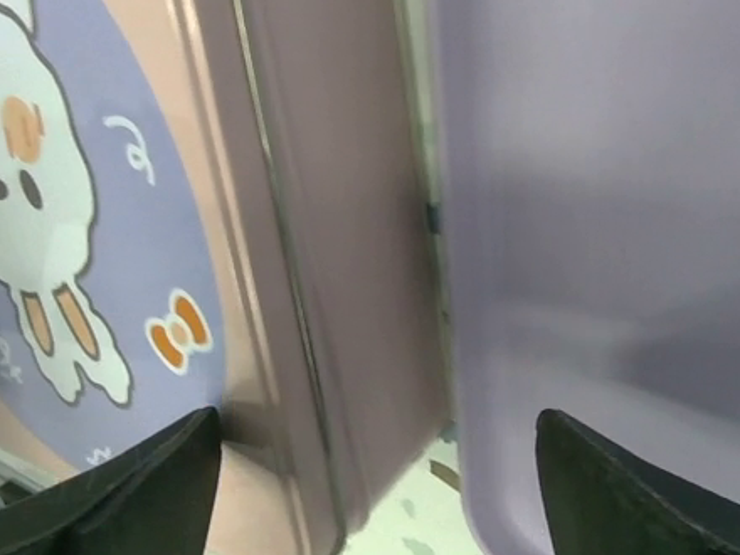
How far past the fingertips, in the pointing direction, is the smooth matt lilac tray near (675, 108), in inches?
1.3
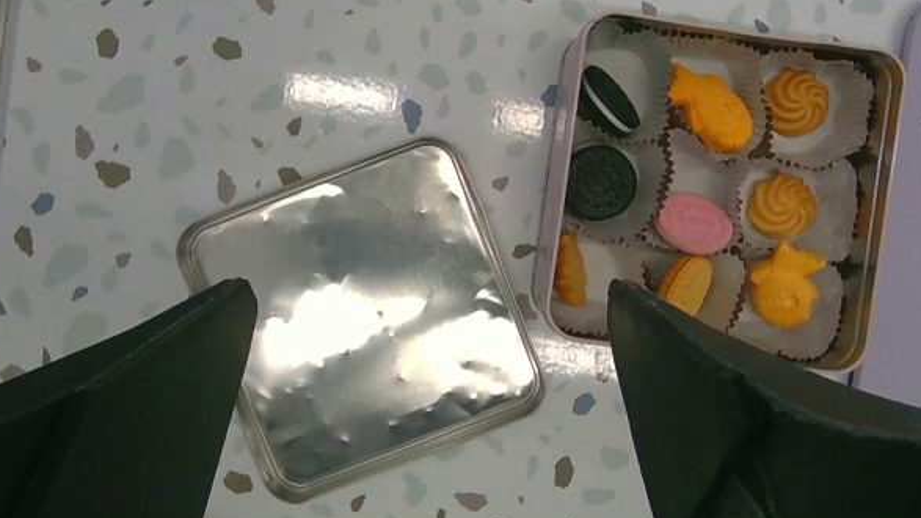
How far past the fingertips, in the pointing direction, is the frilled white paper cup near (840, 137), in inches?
7.4
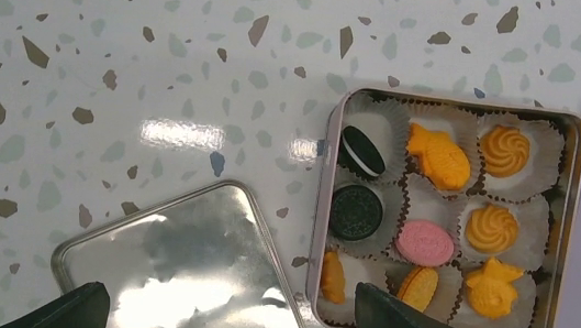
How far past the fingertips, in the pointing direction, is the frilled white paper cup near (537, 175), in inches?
6.8
